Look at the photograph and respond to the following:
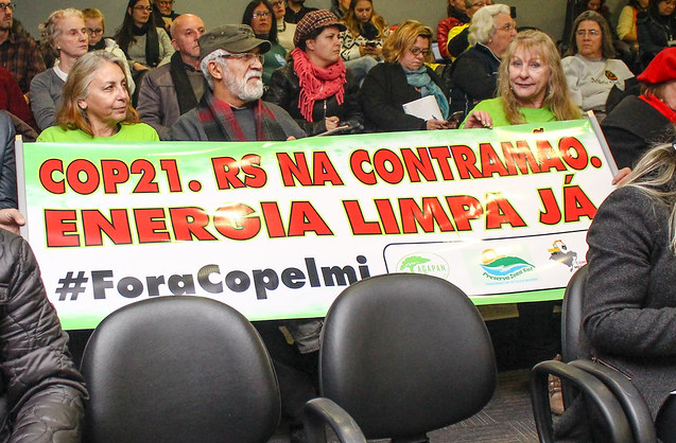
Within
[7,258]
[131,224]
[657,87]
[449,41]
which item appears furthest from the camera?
[449,41]

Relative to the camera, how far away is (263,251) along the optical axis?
306 cm

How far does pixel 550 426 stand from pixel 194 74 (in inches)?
120

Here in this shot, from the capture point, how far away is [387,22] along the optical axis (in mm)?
9863

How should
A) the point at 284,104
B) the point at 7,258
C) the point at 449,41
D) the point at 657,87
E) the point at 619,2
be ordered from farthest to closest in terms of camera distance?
the point at 619,2 → the point at 449,41 → the point at 284,104 → the point at 657,87 → the point at 7,258

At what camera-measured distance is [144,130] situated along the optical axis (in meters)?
3.49

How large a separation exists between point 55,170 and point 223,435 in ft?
4.84

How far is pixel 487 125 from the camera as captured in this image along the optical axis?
3.59 meters

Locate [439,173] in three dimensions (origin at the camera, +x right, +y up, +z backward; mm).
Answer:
(380, 181, -3366)

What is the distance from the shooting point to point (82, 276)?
290cm

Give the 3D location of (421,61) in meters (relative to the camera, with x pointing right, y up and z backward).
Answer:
(0.47, 0.90, -5.05)

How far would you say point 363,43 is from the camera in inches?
271

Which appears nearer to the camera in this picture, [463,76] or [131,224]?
[131,224]

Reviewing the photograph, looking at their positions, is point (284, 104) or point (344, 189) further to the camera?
point (284, 104)

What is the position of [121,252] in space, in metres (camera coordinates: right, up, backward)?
(-0.71, -0.10, -2.96)

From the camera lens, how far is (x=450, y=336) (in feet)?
7.09

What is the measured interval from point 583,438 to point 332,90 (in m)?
2.94

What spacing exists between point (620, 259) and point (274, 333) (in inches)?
63.8

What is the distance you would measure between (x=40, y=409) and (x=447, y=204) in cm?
192

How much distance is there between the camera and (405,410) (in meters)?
2.11

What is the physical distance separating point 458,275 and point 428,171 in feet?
1.39

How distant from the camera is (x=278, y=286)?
3019 millimetres

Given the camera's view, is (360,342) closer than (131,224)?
Yes
